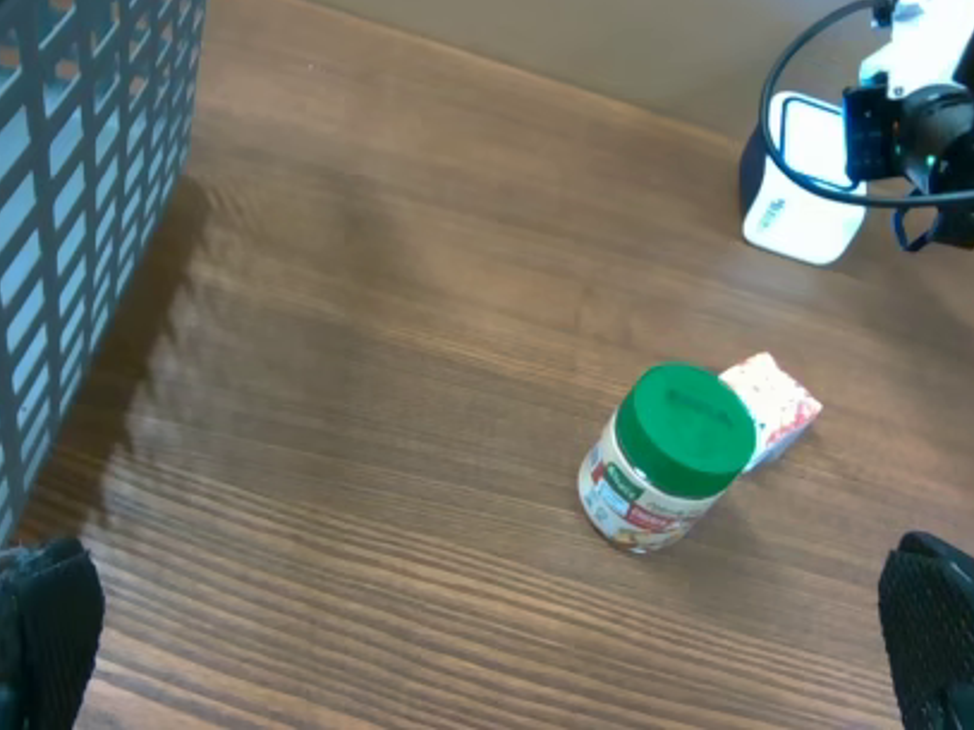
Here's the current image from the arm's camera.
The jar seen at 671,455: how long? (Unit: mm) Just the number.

101

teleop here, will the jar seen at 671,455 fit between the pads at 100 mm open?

yes

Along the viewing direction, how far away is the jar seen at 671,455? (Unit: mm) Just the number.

360

